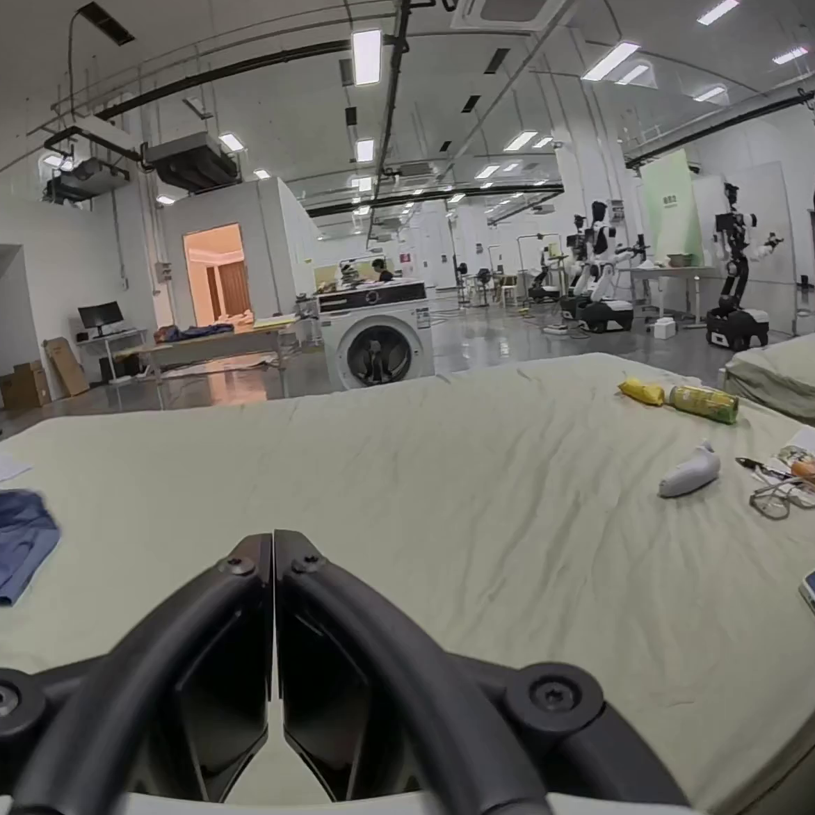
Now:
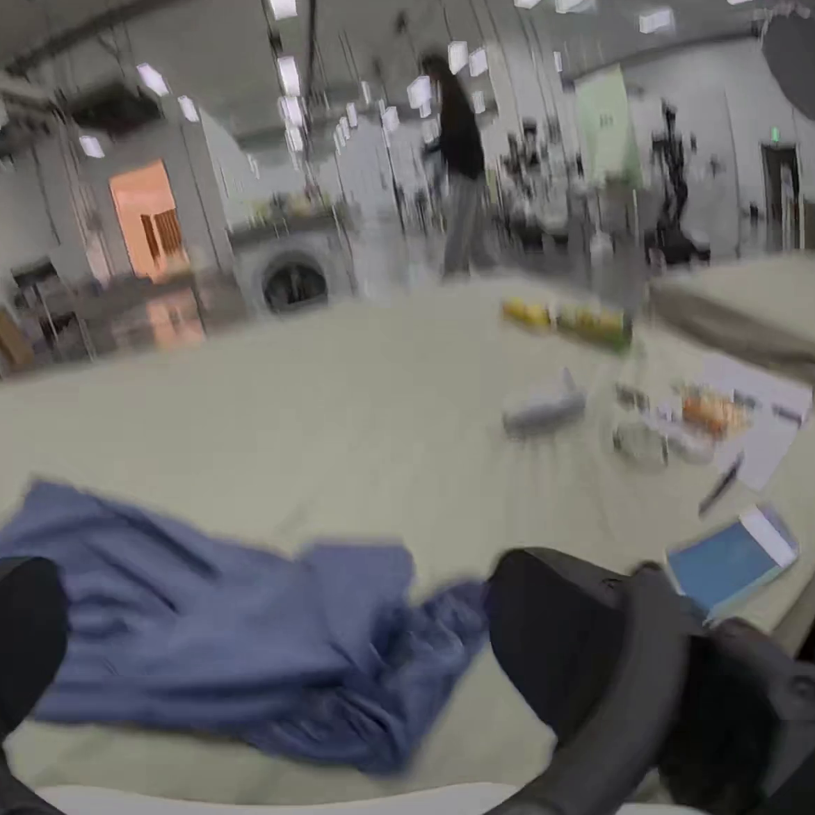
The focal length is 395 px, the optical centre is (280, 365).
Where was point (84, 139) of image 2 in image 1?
[163, 193]
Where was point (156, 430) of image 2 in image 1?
[294, 485]
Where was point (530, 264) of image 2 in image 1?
[597, 342]
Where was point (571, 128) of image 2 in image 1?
[634, 209]
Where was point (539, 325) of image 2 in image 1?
[656, 402]
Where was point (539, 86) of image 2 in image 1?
[604, 167]
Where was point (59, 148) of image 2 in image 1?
[138, 196]
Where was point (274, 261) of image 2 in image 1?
[360, 326]
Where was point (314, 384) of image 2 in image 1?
[461, 451]
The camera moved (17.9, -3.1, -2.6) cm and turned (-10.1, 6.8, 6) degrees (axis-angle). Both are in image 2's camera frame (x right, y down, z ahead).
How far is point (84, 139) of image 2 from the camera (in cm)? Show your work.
Match in image 1: (163, 193)
Lens distortion: too large to triangulate
Depth by eye ≈ 595.1 cm
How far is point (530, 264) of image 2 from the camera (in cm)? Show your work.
Match in image 1: (597, 342)
Lens distortion: too large to triangulate
Depth by eye ≈ 361.3 cm
